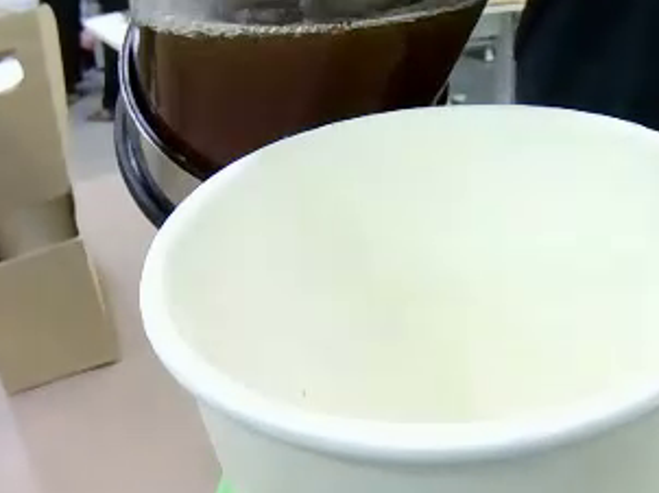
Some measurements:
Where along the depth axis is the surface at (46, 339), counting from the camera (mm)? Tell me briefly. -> About 504 mm.
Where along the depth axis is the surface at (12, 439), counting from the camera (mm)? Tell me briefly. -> About 458 mm.
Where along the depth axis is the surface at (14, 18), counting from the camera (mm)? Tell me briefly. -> About 503 mm.
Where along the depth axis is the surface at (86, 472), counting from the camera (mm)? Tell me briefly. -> About 428 mm.
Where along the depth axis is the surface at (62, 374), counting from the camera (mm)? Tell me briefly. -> About 516 mm.
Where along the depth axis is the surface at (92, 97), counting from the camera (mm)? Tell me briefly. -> About 4392 mm.
